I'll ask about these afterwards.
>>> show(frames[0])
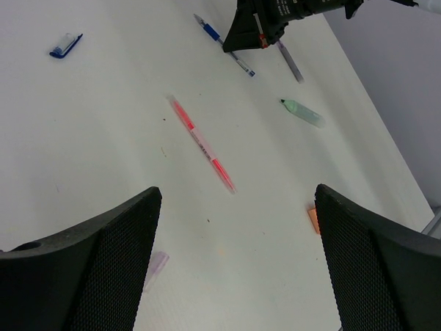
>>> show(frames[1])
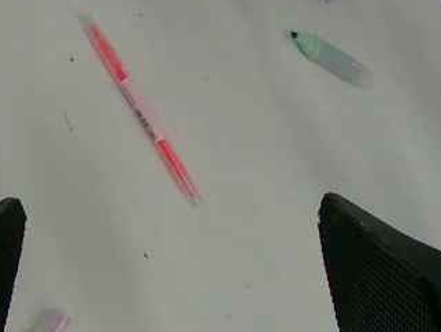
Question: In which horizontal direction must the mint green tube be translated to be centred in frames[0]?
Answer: left

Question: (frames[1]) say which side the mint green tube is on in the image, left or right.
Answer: right

